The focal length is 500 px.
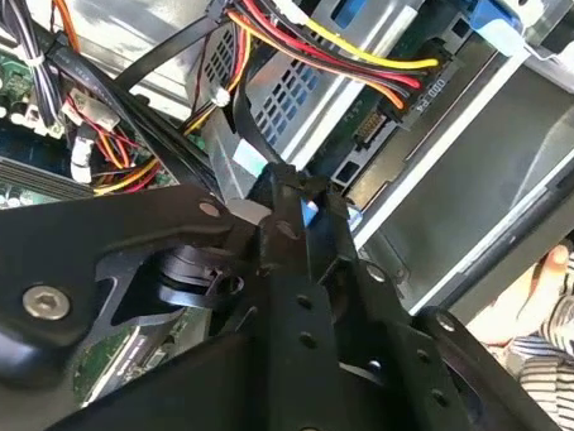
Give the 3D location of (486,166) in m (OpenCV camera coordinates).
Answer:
(0.087, -0.021, 0.225)

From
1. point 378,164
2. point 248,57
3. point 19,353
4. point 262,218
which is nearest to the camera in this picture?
point 19,353

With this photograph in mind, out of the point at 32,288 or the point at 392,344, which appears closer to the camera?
the point at 32,288

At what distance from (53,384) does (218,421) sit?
0.077 ft

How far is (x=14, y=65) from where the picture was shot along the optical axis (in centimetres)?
24.2

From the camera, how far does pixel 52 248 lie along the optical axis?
0.078 meters

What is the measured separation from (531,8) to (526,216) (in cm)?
7.6

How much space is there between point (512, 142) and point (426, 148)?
0.209 feet

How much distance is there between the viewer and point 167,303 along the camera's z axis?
4.10 inches

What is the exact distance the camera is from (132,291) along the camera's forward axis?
0.101m

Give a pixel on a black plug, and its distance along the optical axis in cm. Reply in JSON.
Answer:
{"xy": [424, 90], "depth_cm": 14.7}

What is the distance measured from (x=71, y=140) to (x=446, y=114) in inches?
6.22

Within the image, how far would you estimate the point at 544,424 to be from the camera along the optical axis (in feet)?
0.310

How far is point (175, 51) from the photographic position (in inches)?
9.38

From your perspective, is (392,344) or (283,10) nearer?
(392,344)

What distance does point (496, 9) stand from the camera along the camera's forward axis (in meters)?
0.144

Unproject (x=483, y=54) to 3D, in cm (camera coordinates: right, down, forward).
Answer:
(6.0, -4.9, 15.8)

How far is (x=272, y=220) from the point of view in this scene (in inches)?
4.90
